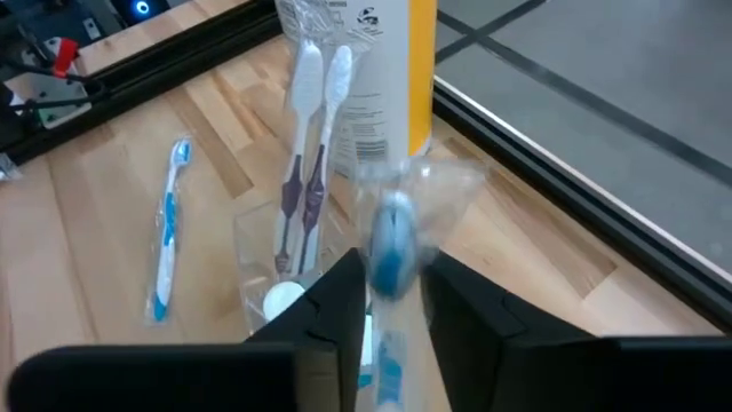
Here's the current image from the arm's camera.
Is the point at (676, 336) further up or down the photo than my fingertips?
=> down
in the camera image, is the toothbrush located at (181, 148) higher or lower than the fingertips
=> higher
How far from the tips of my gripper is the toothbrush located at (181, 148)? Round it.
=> 34 cm
